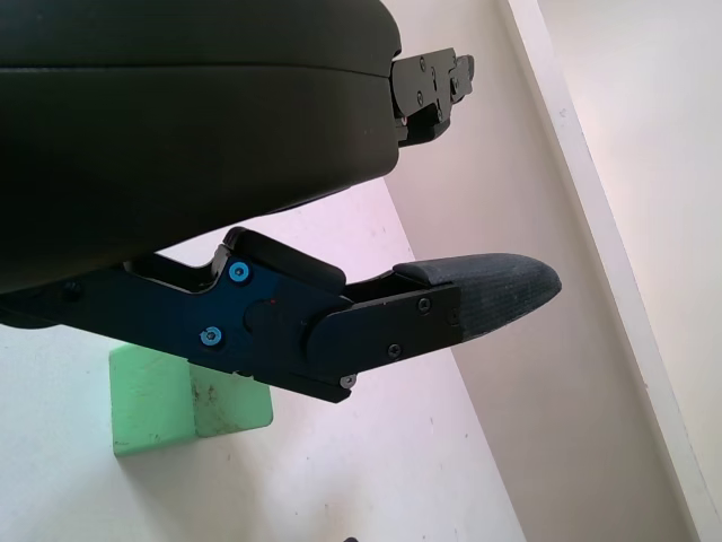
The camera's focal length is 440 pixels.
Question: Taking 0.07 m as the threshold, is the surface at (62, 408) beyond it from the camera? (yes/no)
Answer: Yes

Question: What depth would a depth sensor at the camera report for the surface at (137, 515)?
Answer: 0.175 m

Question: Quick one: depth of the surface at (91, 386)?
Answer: 0.177 m

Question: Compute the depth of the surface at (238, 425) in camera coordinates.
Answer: 0.174 m

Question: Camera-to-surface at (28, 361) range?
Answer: 0.162 m

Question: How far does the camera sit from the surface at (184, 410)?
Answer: 0.164 m

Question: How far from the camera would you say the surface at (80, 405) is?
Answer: 0.171 m

